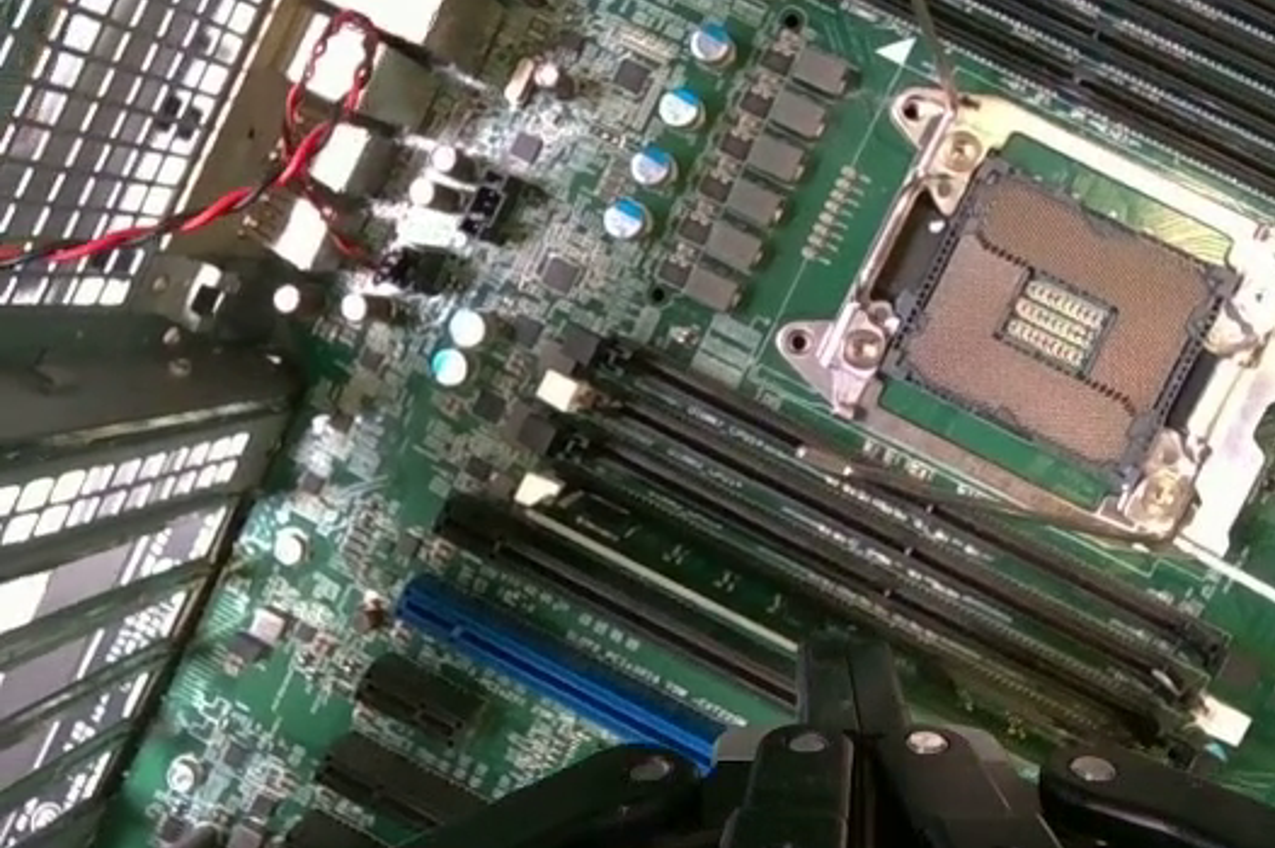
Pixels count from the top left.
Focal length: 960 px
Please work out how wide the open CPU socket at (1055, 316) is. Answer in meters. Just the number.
0.086

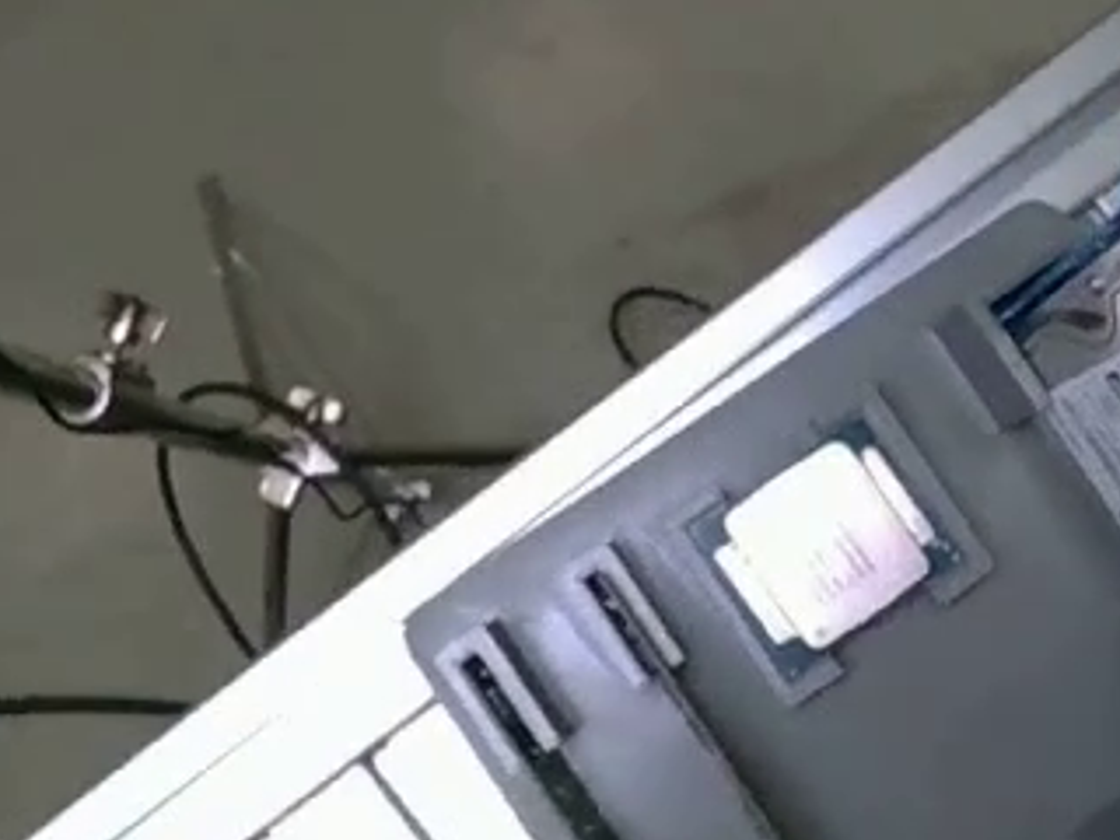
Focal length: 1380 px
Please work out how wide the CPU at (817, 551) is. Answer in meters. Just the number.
0.051

